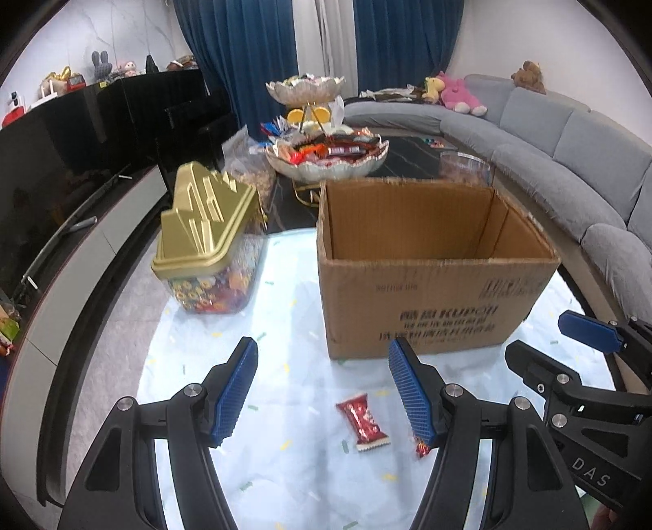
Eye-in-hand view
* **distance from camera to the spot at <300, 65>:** 1732 mm.
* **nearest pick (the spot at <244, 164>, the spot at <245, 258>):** The spot at <245, 258>.
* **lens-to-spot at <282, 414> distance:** 237 mm.
